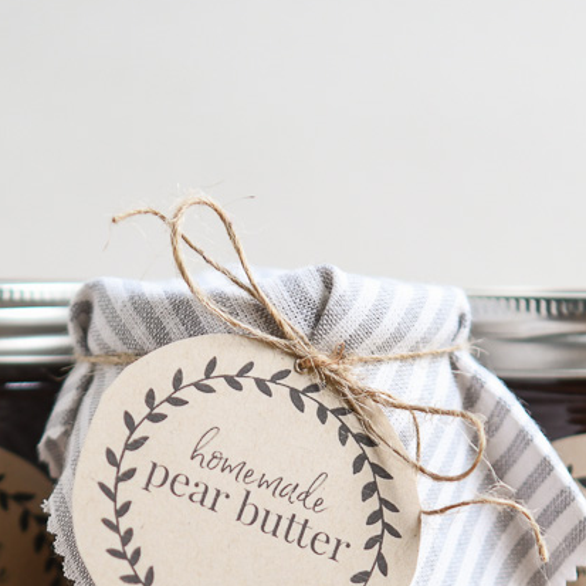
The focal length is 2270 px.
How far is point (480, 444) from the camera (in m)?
0.50
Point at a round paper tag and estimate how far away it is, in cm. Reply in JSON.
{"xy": [243, 515], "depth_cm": 48.5}
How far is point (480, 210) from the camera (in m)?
0.67
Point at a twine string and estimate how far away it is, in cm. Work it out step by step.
Pixel: (322, 361)
Opposite edges: (124, 213), (545, 546)
Apparent size = √((545 − 124)² + (546 − 213)²) = 537 px
Real size ≈ 11.5 cm
Distance from the camera = focal length × real size ÷ apparent size = 2270 × 11.5 ÷ 537 = 48.6 cm
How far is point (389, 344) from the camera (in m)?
0.49
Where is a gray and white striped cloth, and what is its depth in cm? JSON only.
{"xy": [371, 321], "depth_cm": 48.5}
